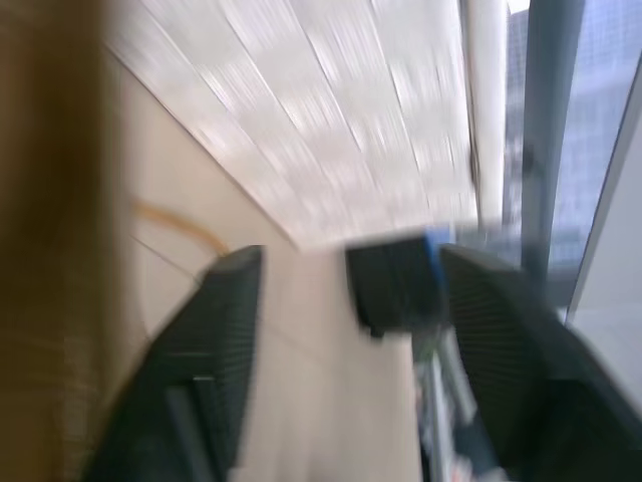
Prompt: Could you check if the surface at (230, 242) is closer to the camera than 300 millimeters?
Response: Yes

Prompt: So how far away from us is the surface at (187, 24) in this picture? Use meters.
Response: 0.160 meters

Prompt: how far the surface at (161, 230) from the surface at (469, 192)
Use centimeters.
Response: 19.2 centimeters

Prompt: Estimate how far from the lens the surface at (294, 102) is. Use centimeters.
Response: 19.6 centimeters

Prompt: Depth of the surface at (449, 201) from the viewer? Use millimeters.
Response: 268 millimeters

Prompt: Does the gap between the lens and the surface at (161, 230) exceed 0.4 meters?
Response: No

